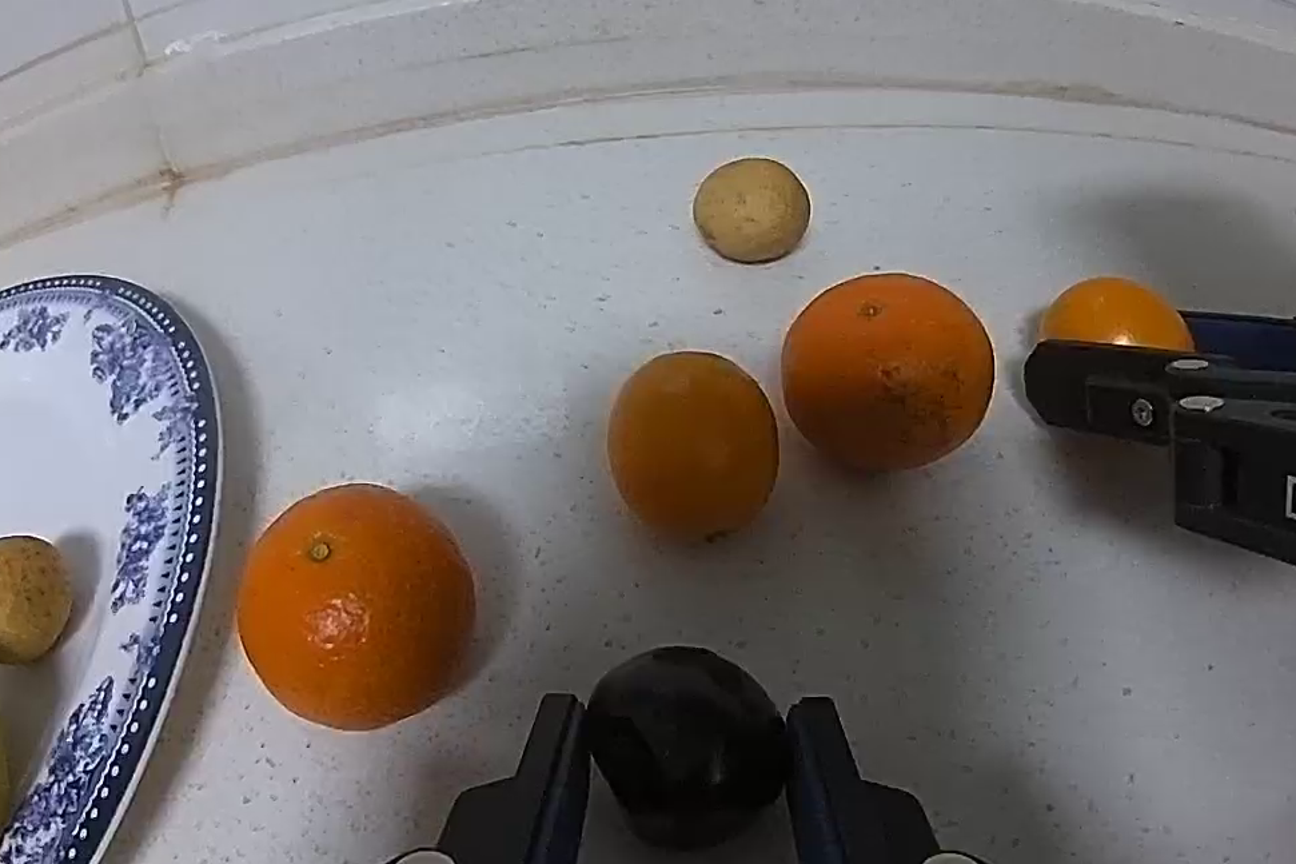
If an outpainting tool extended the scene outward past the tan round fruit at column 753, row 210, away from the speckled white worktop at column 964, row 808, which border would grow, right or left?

Left

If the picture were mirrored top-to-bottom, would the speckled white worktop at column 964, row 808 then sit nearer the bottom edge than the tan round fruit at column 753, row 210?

No

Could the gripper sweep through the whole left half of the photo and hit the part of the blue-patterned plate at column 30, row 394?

Yes

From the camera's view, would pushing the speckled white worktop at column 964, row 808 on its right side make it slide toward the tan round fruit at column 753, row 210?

Yes

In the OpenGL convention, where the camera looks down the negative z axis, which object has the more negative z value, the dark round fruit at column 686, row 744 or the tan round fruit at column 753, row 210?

The tan round fruit

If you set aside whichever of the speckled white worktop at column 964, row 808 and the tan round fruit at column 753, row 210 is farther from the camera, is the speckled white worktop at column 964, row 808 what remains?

Yes

